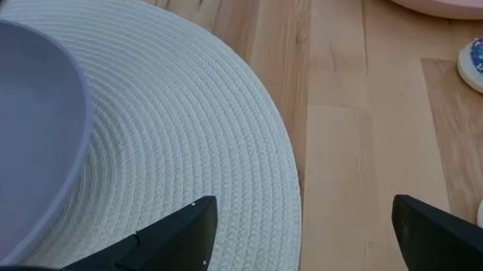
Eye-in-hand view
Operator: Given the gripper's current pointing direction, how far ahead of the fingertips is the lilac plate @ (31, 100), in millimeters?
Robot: That'd be 95 millimeters.
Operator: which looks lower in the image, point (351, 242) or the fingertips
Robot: Point (351, 242) is lower in the image.
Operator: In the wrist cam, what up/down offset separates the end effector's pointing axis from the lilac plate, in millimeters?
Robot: Move 24 millimeters up.
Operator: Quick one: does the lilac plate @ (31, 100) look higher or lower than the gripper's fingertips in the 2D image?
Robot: The lilac plate @ (31, 100) is higher in the 2D image.
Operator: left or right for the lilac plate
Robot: I'm going with left.
